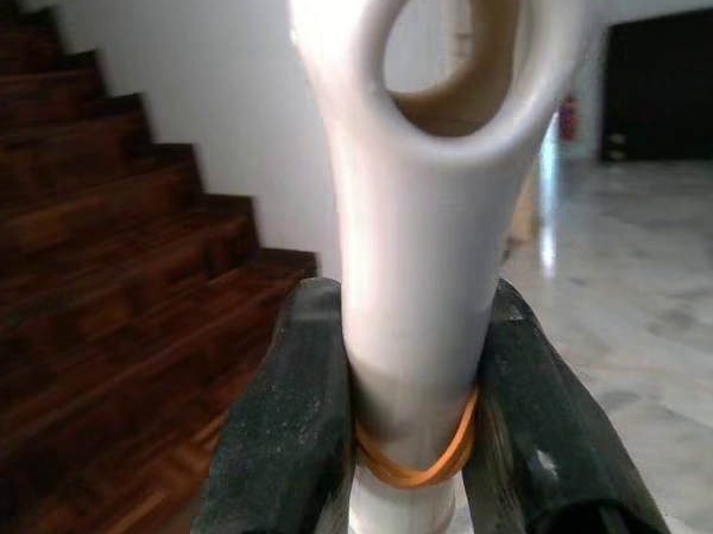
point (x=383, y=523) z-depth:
91 mm.
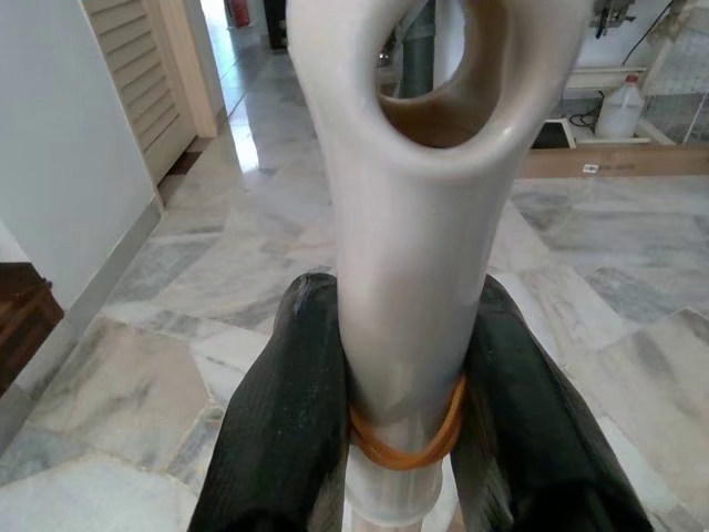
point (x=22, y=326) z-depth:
963 mm.
